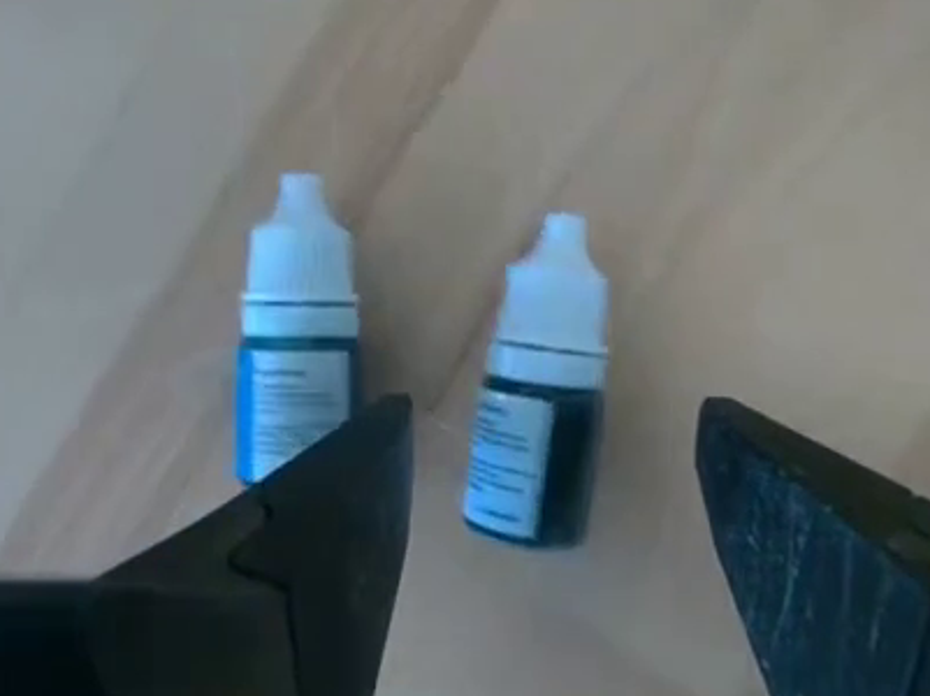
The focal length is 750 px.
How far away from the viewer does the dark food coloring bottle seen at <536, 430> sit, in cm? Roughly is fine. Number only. 10
